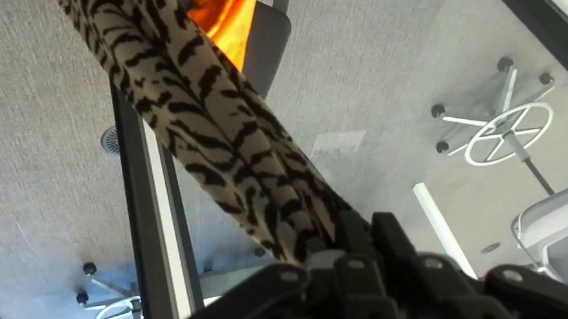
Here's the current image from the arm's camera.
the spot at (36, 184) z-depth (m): 2.2
